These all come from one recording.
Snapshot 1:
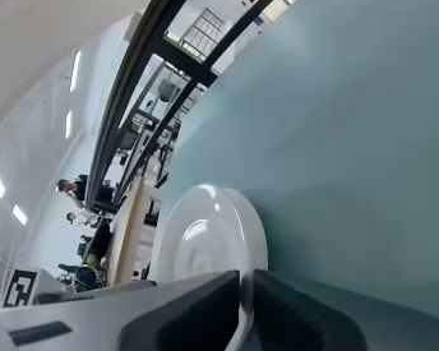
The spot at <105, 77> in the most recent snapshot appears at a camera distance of 4.67 meters.
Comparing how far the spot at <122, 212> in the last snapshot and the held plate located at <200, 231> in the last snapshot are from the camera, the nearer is the held plate located at <200, 231> in the last snapshot.
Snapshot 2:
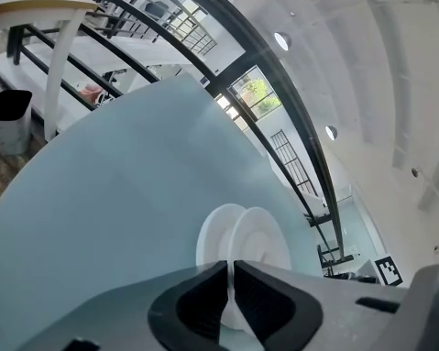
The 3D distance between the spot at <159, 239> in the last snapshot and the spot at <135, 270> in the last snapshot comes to 0.03 meters.
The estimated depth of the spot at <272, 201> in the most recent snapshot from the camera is 0.39 meters.
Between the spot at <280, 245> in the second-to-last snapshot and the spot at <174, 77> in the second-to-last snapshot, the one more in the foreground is the spot at <280, 245> in the second-to-last snapshot.
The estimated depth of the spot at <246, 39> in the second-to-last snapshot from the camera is 5.64 meters.
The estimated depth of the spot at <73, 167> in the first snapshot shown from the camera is 5.12 meters.
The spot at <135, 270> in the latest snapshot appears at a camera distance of 0.08 meters.
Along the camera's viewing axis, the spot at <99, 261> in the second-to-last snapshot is 1.04 meters out.
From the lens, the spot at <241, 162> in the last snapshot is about 0.33 meters away.
